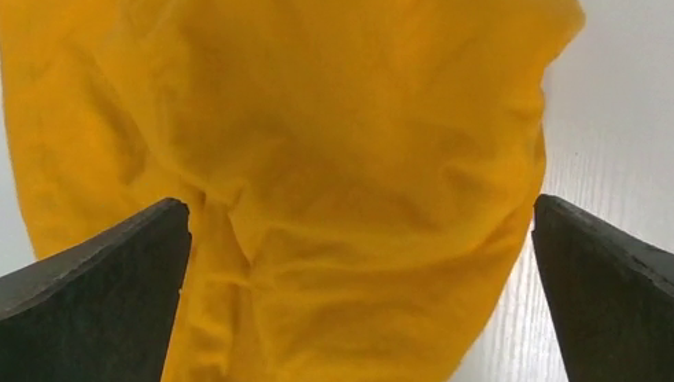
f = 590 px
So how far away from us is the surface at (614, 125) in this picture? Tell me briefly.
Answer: Approximately 293 millimetres.
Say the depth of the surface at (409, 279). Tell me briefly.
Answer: Its depth is about 284 millimetres.
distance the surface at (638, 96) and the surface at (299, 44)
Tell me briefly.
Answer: Best guess: 174 millimetres.
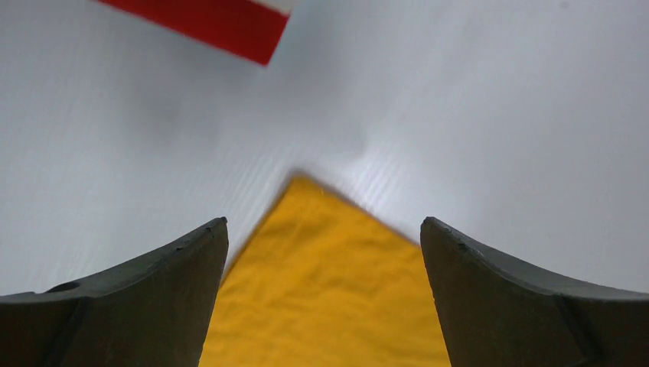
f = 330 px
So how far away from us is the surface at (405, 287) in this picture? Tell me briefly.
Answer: Approximately 237 millimetres.
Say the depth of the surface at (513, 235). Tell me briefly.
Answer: Its depth is about 232 millimetres.
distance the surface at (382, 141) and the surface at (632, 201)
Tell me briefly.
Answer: Best guess: 197 millimetres.
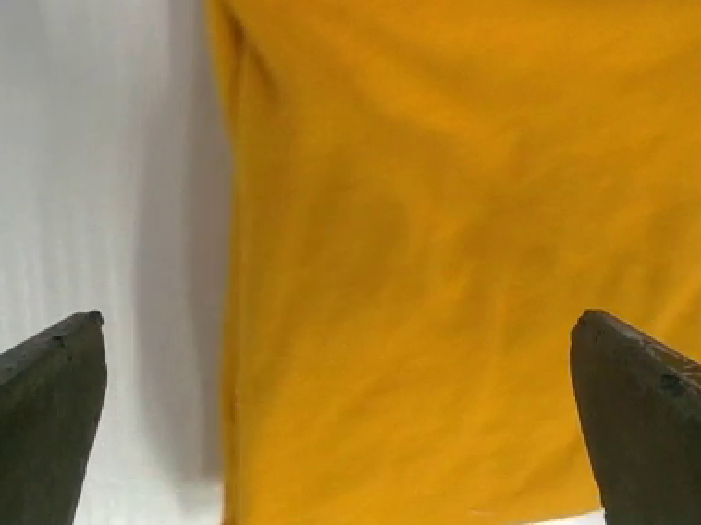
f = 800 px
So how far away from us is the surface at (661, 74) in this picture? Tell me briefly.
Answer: Approximately 221 millimetres.
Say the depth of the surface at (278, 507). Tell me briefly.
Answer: Its depth is about 196 millimetres.
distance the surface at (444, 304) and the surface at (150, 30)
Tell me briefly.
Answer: Best guess: 97 millimetres.
